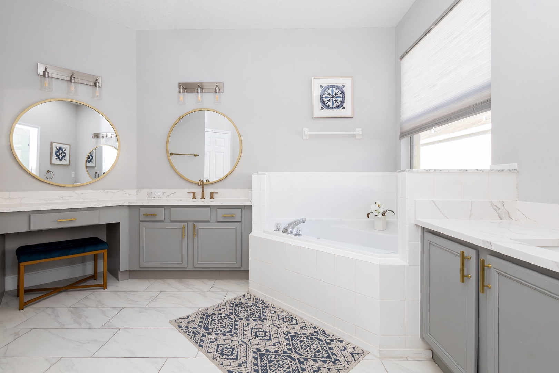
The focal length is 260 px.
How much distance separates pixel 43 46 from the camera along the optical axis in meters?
2.53

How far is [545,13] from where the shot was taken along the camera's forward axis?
50.4 inches

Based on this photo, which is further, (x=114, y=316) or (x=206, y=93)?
(x=206, y=93)

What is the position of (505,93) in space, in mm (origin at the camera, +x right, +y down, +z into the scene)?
(1312, -542, 1521)

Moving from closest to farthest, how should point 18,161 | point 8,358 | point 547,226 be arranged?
1. point 547,226
2. point 8,358
3. point 18,161

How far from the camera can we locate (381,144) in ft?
9.55

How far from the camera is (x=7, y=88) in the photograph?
238 cm

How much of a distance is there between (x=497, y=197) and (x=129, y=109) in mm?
3417

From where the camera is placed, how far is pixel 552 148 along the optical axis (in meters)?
1.25

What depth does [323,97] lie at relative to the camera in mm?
2918

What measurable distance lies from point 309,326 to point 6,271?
9.02ft

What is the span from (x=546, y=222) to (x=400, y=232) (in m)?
0.65

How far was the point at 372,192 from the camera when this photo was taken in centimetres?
284

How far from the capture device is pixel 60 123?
2621mm

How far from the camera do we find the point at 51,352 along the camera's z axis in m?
1.54

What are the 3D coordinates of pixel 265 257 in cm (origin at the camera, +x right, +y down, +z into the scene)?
(-12, 61, 225)

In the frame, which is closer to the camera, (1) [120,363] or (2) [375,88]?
(1) [120,363]

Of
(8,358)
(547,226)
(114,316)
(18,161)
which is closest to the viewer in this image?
(547,226)

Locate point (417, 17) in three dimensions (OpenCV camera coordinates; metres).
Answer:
(1.29, -1.58, 2.45)

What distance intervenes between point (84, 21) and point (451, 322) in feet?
13.0

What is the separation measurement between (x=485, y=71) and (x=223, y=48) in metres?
2.49

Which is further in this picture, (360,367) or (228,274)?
(228,274)

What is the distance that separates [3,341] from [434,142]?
11.6ft
